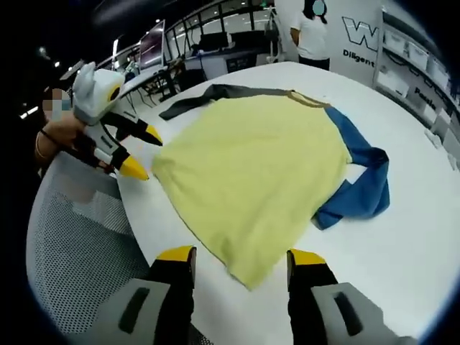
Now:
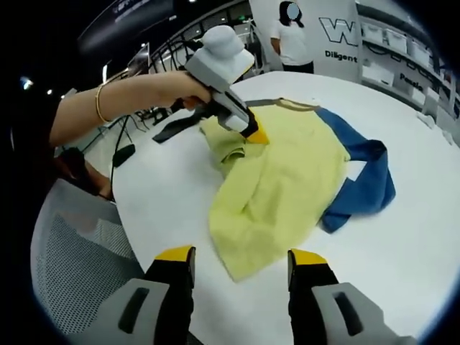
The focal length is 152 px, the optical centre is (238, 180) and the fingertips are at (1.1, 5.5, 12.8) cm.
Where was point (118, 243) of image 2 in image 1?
[116, 216]
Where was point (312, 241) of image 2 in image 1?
[306, 236]
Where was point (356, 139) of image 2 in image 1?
[361, 144]
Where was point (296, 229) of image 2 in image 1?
[291, 222]
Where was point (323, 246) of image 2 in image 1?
[316, 242]
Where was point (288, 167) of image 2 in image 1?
[291, 161]
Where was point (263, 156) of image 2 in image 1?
[268, 147]
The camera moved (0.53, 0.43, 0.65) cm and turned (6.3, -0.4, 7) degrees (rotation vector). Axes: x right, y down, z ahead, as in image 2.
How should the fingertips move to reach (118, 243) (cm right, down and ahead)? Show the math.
Same point in image 1: (116, 216)
Lens distortion: too large to triangulate
Depth by eye ~ 20.6 cm
Right of the camera ~ -22.9 cm
Down from the camera ~ 12.1 cm
Offset = (right, down, depth) - fingertips = (-22.9, 12.1, 20.6) - (1.1, 5.5, 12.8) = (-24.0, 6.6, 7.8) cm
Between the fingers? no
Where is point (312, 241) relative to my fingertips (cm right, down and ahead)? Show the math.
Same point in image 1: (306, 236)
Lens distortion: too large to triangulate
Depth by eye ~ 14.3 cm
Right of the camera ~ 8.1 cm
Down from the camera ~ 6.7 cm
Offset = (right, down, depth) - fingertips = (8.1, 6.7, 14.3) - (1.1, 5.5, 12.8) = (7.0, 1.2, 1.5) cm
Between the fingers? no
